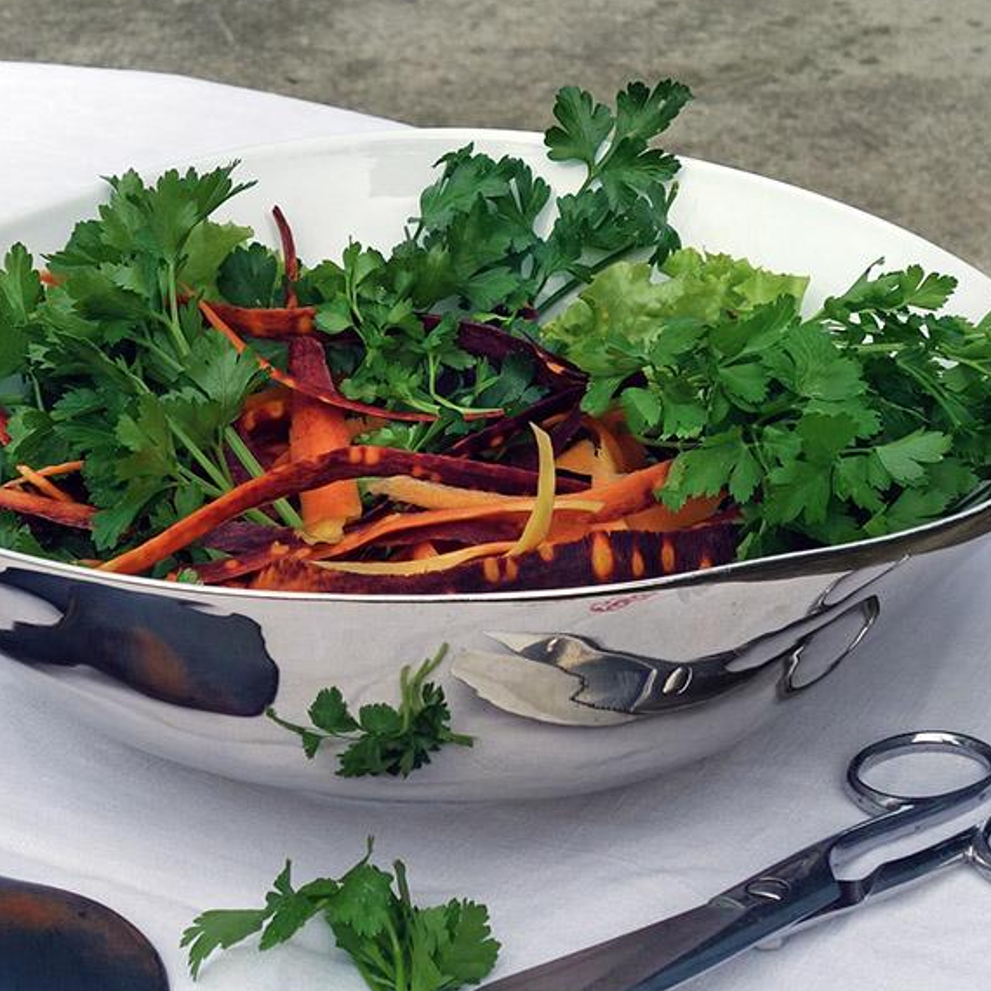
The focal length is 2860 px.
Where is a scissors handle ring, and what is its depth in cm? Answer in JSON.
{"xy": [932, 798], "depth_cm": 71.2}
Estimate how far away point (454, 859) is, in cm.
71.7
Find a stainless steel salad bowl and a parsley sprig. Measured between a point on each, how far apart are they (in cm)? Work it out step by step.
Stainless steel salad bowl: at (503, 652), depth ≈ 65.1 cm
Parsley sprig: at (372, 943), depth ≈ 67.0 cm
Offset in the image plane ≈ 7.5 cm
Depth offset = 67.0 − 65.1 = 1.9 cm
Straight-line distance = √(offset in the image plane² + depth offset²) = √(7.5² + 1.9²) = 7.7 cm
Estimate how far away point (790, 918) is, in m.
0.663
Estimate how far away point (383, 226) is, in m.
0.886
